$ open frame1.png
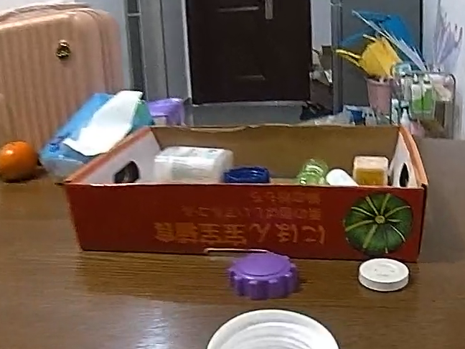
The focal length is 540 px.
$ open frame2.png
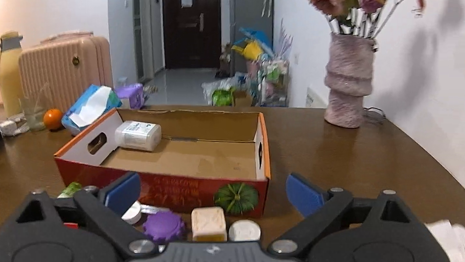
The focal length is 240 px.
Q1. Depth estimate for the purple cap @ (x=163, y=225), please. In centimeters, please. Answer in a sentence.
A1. The camera is 28.3 centimeters from the purple cap @ (x=163, y=225).

